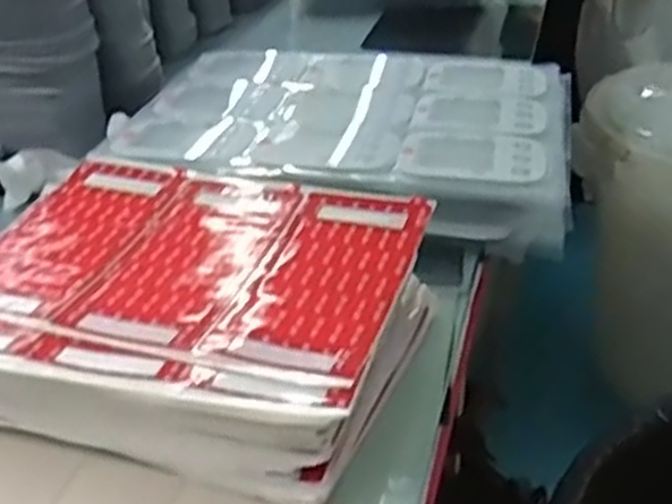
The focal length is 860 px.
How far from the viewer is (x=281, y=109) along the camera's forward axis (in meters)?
0.83

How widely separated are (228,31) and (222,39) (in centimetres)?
1.6

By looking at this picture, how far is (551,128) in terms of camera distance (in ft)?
2.65

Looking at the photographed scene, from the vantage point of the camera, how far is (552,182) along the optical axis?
703 millimetres

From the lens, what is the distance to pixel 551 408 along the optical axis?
1874 mm

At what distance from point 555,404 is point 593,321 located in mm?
241

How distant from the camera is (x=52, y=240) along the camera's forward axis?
64.8cm

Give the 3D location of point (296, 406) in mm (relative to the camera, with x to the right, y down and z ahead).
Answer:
(-22, 85, 475)

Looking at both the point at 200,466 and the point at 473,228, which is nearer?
the point at 200,466

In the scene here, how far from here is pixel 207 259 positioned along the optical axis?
614 mm

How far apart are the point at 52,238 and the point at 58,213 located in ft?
0.11

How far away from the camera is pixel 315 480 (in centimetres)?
50.3

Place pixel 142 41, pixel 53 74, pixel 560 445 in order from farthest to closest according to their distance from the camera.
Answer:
pixel 560 445 → pixel 142 41 → pixel 53 74

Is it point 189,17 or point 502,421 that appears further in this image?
point 502,421

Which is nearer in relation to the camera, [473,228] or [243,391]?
[243,391]

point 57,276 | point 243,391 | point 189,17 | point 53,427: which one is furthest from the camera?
point 189,17

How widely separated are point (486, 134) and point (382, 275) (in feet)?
0.86

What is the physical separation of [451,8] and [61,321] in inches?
38.57

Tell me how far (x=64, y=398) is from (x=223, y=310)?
4.46 inches

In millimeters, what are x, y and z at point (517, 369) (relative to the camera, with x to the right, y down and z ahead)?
(395, 257, 1867)

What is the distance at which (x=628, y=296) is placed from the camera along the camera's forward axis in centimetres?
166.8

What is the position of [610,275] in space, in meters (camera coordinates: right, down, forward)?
(0.530, 0.046, 1.653)

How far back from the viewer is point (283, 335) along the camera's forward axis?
0.53 m
